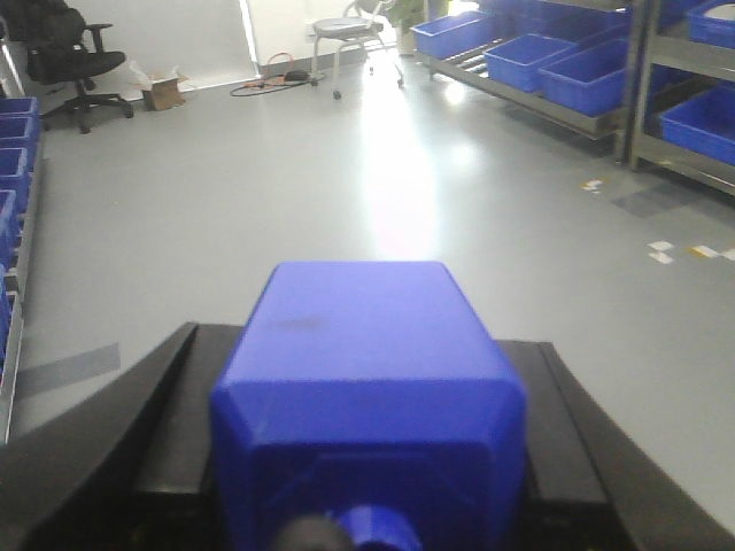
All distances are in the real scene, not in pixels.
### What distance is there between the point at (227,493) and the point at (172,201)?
Straight line: 2.75 metres.

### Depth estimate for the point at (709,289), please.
1.74 metres from the camera.

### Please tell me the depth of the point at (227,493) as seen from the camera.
About 0.07 metres.

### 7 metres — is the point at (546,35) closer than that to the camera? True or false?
True.

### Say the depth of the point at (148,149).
Its depth is about 3.32 metres.

